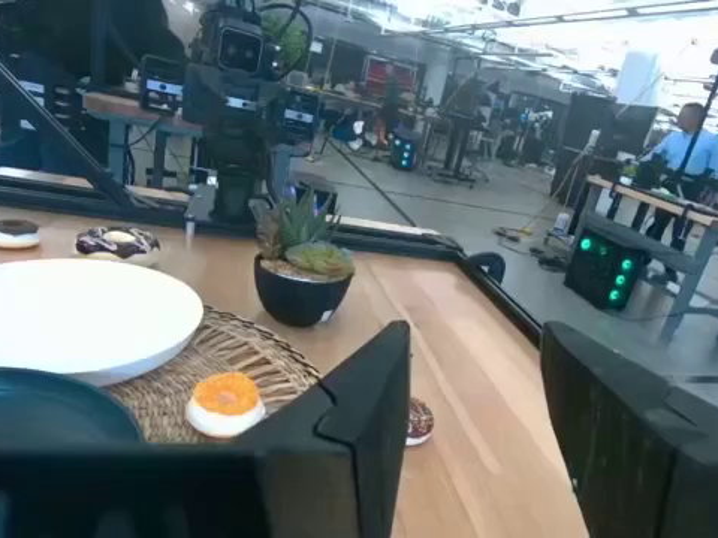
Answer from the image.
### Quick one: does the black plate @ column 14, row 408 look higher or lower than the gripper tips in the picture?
Lower.

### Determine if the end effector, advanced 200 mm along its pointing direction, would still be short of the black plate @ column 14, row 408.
Nope.

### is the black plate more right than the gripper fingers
Nope.

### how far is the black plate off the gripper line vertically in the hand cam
Down: 114 mm.

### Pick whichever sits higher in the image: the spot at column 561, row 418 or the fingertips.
The fingertips.

